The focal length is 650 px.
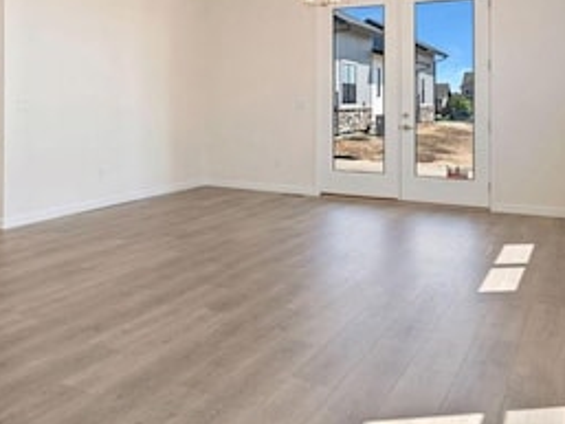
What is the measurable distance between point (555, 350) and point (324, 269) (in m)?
1.62

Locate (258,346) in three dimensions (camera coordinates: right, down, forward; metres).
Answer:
(-0.15, 0.65, 3.38)

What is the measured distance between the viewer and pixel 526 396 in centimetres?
310

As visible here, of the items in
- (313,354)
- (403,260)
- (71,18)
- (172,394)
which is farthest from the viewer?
(71,18)

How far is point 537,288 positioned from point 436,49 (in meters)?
3.92

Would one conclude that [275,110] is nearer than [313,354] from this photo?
No

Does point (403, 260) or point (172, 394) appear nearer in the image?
point (172, 394)

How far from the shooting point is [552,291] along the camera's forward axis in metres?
4.74

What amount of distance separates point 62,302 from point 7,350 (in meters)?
0.78

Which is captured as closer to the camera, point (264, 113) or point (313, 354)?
point (313, 354)

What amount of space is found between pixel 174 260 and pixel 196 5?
16.0 feet

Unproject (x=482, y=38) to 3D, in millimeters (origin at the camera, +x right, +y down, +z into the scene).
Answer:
(2073, -1916, 7651)

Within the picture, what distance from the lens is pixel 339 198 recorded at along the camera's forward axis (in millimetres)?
8324

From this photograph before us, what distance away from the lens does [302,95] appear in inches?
335

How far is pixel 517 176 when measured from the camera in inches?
304

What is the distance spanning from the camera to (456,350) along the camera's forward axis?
140 inches

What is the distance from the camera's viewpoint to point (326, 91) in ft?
27.5

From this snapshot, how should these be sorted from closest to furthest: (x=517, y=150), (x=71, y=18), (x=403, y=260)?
(x=403, y=260) < (x=71, y=18) < (x=517, y=150)

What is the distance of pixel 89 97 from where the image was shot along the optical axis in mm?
6678

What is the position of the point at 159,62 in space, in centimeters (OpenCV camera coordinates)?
(-153, -186, 792)

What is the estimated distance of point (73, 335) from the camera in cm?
330

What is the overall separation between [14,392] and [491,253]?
410cm

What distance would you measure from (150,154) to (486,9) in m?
4.04
